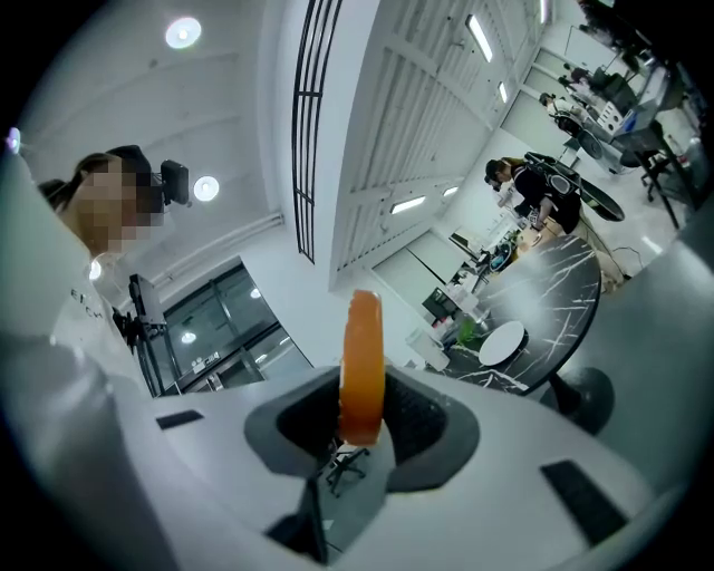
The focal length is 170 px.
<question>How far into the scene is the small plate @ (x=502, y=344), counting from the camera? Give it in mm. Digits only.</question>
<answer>371</answer>
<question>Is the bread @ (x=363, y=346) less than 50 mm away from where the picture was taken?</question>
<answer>No</answer>
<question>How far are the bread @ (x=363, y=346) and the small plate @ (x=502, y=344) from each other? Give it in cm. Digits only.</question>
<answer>49.9</answer>
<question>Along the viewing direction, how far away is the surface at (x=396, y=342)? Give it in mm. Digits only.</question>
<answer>3326</answer>
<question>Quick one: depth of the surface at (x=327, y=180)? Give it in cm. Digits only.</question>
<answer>180.4</answer>
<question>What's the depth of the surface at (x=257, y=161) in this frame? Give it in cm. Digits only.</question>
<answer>279.6</answer>
